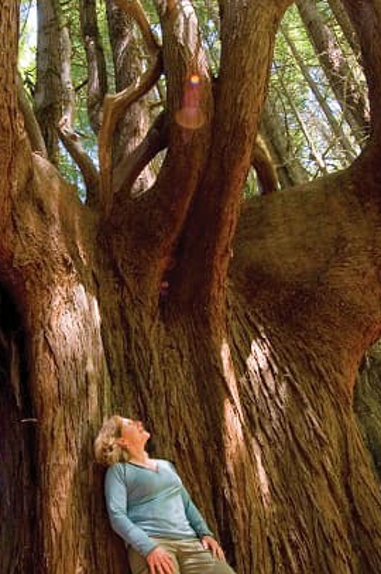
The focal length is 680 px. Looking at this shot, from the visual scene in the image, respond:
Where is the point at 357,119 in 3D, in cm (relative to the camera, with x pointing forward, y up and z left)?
(792, 179, -183)

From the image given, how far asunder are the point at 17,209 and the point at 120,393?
120cm

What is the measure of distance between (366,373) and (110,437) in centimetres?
465

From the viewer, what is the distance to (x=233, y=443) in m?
3.91

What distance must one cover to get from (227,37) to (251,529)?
9.81 feet

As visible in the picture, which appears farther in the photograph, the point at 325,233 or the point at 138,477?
the point at 325,233

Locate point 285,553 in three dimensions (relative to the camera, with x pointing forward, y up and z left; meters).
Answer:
(3.59, -1.46, -0.52)

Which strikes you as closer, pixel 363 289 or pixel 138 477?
pixel 138 477

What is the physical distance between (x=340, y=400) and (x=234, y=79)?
7.07ft

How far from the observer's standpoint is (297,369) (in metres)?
4.56

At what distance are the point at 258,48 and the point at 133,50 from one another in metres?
2.37

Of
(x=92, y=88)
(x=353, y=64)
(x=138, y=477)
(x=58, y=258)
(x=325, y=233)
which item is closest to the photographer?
(x=138, y=477)

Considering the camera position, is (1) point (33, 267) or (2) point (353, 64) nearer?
(1) point (33, 267)

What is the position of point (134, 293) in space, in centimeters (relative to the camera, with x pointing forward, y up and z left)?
(439, -6, 37)

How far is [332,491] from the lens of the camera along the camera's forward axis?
3988mm

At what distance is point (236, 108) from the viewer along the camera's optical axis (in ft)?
14.0

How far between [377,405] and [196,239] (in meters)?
3.62

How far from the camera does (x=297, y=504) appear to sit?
383cm

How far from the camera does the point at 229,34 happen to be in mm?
4496

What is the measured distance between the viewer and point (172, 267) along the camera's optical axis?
453 cm

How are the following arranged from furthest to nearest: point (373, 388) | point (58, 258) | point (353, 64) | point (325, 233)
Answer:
point (353, 64)
point (373, 388)
point (325, 233)
point (58, 258)

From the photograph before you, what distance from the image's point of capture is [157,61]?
477cm

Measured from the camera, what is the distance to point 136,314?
14.1ft
